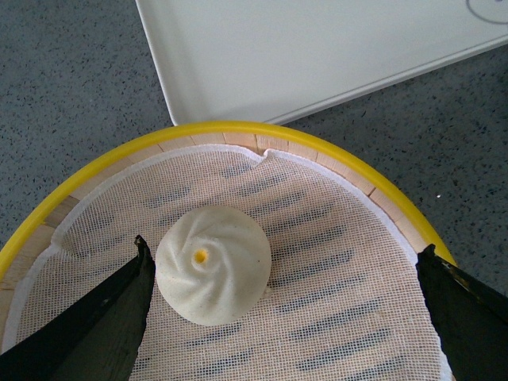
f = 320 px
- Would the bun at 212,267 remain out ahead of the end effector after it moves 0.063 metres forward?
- No.
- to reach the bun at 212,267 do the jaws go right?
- No.
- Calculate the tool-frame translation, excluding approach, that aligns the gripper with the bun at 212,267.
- Left by 0.027 metres / down by 0.028 metres.
